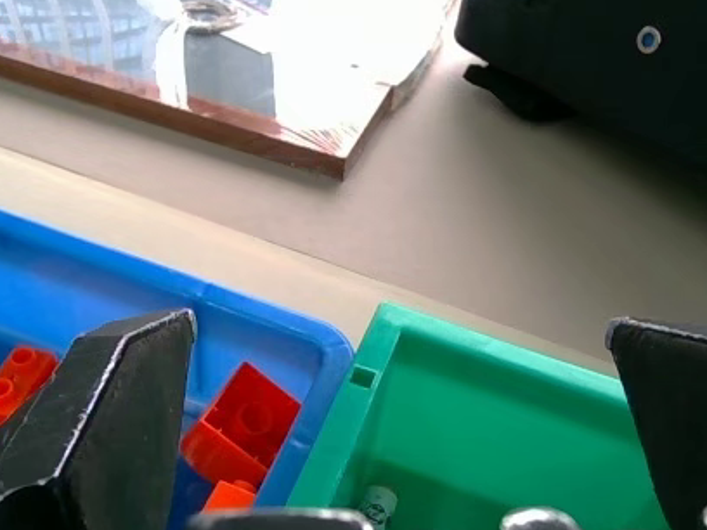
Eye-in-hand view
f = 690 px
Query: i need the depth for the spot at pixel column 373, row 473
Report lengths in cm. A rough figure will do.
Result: Roughly 23 cm from the viewpoint.
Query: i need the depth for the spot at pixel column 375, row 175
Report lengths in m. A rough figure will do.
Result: It's about 0.40 m away.
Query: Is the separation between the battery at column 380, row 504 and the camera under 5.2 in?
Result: No.
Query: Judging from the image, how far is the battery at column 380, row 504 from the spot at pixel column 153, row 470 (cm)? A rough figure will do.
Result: I'd say 16 cm.
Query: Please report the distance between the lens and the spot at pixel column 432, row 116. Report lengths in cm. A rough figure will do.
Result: Looks like 46 cm.
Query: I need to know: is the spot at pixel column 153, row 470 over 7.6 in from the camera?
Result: No.
